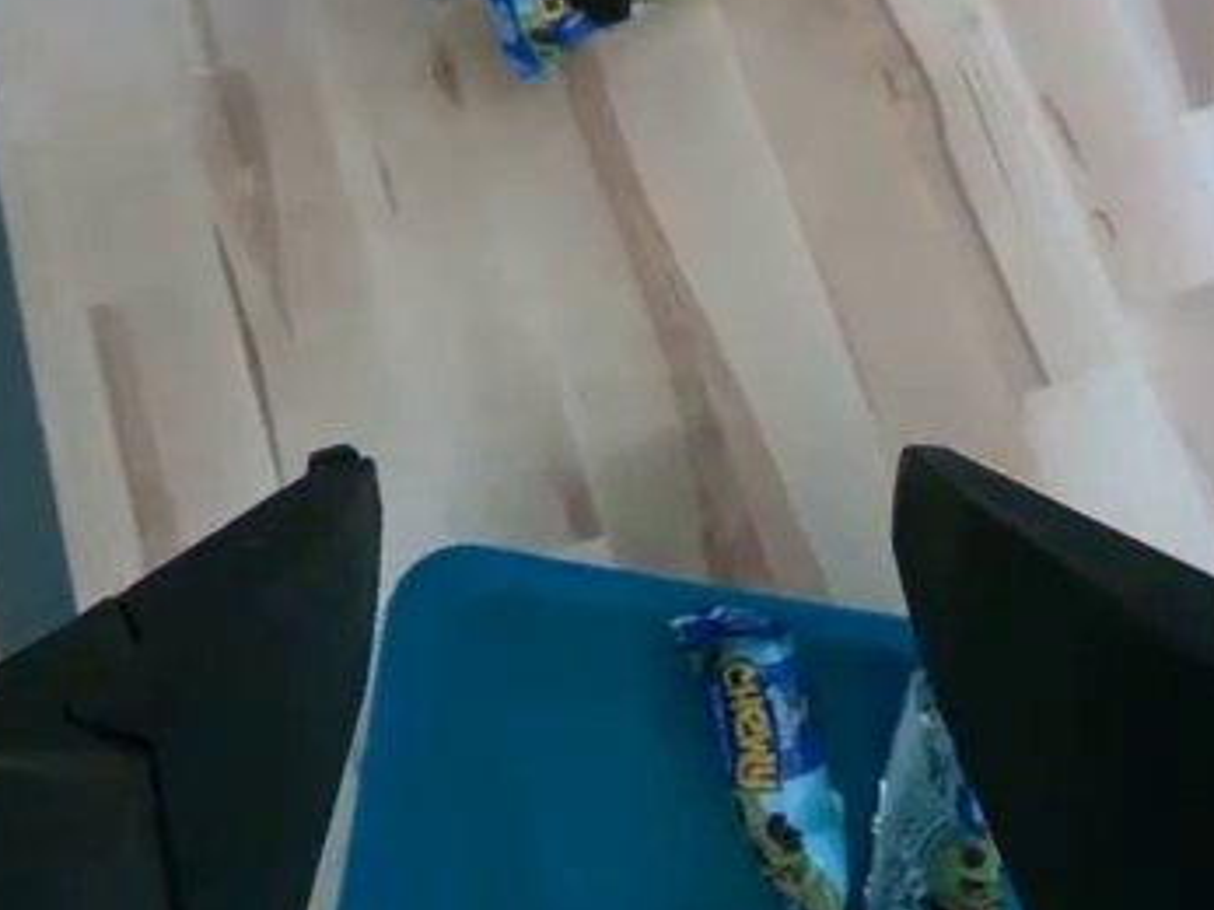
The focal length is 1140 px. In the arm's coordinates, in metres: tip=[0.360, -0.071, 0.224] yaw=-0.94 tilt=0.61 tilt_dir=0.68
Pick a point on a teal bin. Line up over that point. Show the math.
Teal bin: at (495, 778)
Going straight down, the gripper lands at: (619, 579)
Error right in the picture ≈ -0.035 m
Error up in the picture ≈ -0.055 m
Picture right, in the arm's axes = (cos(yaw), sin(yaw)) = (cos(-0.94), sin(-0.94)) = (0.590, -0.808)
Picture up, in the arm's axes = (-sin(yaw), cos(yaw)) = (0.808, 0.590)
Move = error right × picture right + error up × picture up = -0.035 × (0.590, -0.808) + (-0.055) × (0.808, 0.590) = (-0.065, -0.004) m
Goal = tip + move = (0.360, -0.071) + (-0.065, -0.004) = (0.295, -0.075) m
Distance to move = √((-0.065)² + (-0.004)²) = 0.065 m
Lined up to begin with (within 0.02 m)? 0.065 ≥ 0.02, so no
